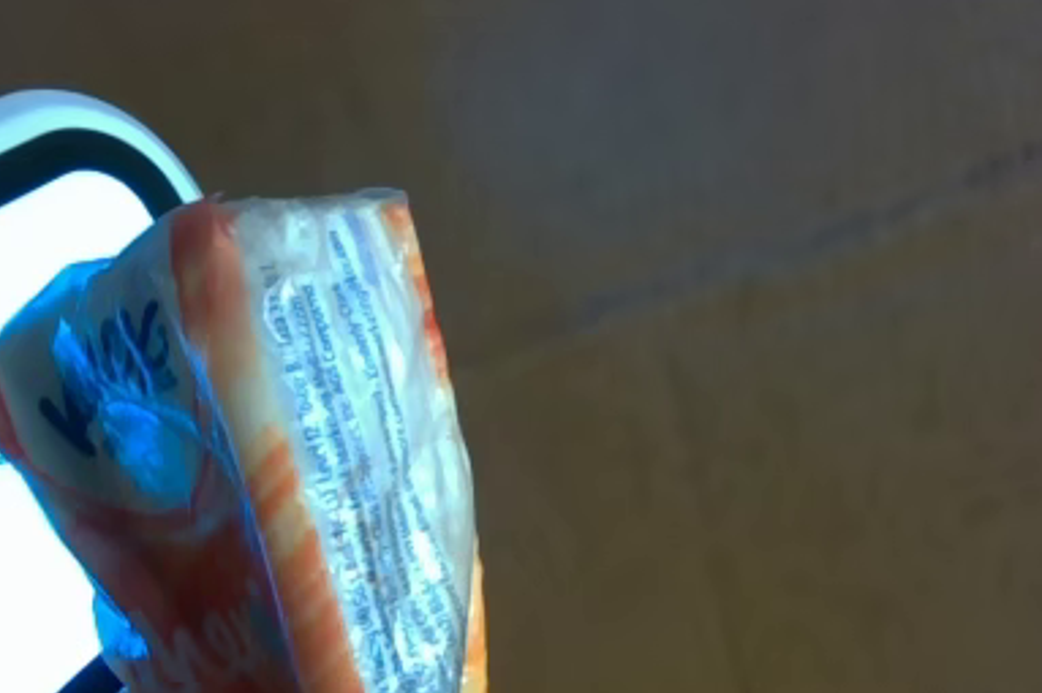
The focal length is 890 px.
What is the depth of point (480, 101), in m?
0.188
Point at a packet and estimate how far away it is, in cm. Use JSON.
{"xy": [210, 395], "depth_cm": 7.6}
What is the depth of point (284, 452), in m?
0.075
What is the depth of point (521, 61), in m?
0.181
